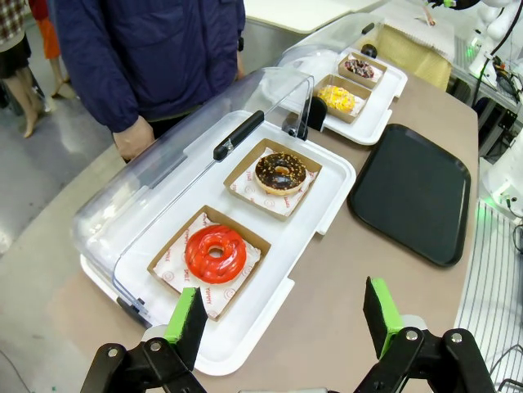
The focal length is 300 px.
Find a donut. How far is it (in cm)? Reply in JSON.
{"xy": [213, 269], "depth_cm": 40.6}
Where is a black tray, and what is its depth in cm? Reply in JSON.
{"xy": [411, 190], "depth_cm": 58.5}
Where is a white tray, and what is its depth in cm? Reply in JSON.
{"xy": [230, 339], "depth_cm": 38.1}
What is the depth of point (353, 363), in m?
0.379
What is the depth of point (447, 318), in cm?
42.3
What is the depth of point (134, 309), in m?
0.345
